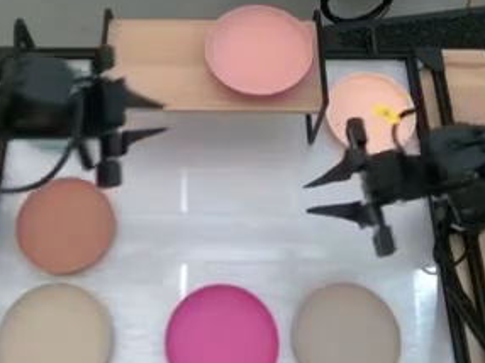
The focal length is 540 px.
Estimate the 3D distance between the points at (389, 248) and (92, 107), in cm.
39.4
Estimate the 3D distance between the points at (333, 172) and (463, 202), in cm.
33.2
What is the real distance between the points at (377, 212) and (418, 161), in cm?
8.3
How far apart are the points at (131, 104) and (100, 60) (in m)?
0.075
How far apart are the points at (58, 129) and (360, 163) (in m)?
0.385
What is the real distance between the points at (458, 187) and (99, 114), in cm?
45.1
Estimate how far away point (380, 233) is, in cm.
65.9
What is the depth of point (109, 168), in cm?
67.0
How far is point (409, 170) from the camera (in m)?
0.678
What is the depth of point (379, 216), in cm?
69.1
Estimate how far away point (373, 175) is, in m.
0.639
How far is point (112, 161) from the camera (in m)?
0.672
